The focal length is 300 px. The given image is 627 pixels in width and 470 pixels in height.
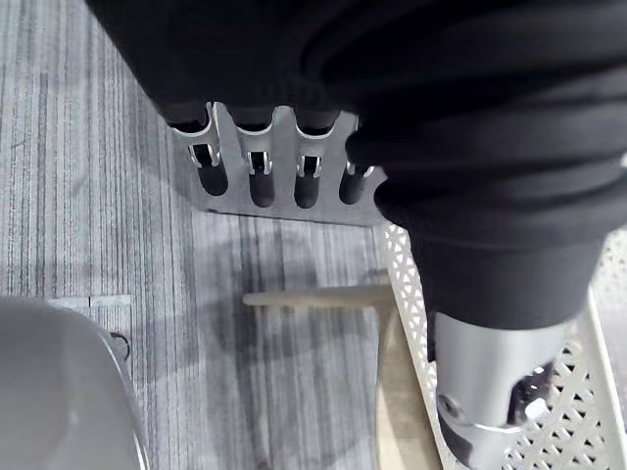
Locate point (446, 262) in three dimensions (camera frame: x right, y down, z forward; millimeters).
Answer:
(29, 4, 68)

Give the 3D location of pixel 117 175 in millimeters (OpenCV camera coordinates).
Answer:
(-363, -123, 531)

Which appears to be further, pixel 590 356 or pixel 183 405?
pixel 183 405

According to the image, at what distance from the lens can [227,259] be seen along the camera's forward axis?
0.601 m

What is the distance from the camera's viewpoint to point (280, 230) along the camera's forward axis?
0.673 meters

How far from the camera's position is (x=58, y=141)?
1.633 ft

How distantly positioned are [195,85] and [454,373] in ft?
0.338

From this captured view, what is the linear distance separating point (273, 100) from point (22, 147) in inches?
24.45

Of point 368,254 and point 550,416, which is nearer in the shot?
point 550,416

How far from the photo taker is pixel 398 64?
50mm

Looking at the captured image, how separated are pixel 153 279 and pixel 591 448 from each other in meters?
0.588

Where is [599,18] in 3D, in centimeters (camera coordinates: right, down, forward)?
(3.8, -3.1, 3.9)

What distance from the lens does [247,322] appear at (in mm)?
599

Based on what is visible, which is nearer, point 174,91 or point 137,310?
point 174,91

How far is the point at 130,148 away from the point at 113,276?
0.776 feet

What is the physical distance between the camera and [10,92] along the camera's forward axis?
1.555 feet

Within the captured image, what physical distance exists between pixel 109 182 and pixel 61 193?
0.227 ft

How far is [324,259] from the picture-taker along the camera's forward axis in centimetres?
71.6

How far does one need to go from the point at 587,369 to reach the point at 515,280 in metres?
0.186

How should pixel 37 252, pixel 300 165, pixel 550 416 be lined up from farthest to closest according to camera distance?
1. pixel 37 252
2. pixel 550 416
3. pixel 300 165

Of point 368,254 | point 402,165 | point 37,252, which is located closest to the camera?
point 402,165

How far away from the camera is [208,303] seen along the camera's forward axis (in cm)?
56.9

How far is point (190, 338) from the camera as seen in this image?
0.543 metres
